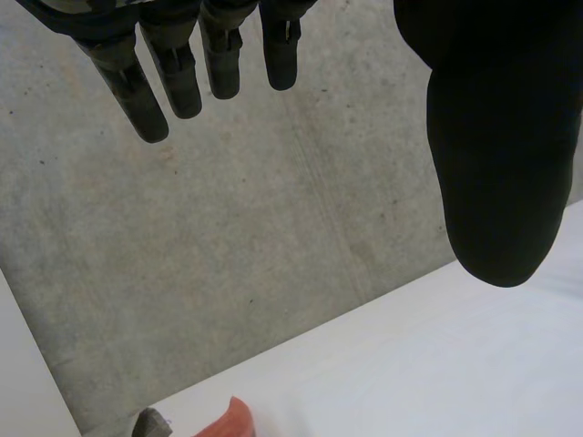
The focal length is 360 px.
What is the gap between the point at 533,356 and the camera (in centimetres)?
38.5

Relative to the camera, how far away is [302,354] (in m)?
0.61

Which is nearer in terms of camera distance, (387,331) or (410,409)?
(410,409)

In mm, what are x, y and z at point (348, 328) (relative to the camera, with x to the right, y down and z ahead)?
(101, 192, 642)

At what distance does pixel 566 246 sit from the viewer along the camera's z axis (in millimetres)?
619

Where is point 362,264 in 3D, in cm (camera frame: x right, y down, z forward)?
(14.1, 8.7, 72.6)

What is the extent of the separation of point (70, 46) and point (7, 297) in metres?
0.43

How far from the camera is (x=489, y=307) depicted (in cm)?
51.8

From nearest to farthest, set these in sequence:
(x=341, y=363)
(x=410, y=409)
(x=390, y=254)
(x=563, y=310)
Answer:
(x=410, y=409)
(x=563, y=310)
(x=341, y=363)
(x=390, y=254)

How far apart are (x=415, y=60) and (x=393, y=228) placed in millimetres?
355

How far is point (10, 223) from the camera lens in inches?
23.54

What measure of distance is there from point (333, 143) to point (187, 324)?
44.6 cm

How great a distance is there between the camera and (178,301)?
0.66 m

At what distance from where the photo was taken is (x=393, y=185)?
2.413 feet

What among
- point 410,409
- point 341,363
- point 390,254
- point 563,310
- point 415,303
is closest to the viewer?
point 410,409

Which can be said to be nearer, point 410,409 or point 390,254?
point 410,409

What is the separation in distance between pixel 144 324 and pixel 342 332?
14.03 inches

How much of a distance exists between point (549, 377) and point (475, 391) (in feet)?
0.23

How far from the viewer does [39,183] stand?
1.986 feet

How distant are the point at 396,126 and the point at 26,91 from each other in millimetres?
677

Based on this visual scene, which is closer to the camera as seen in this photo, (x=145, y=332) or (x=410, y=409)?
(x=410, y=409)

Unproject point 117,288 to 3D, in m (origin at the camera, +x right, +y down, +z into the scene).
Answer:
(-0.313, 0.119, 0.634)

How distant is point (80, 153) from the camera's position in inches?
24.28
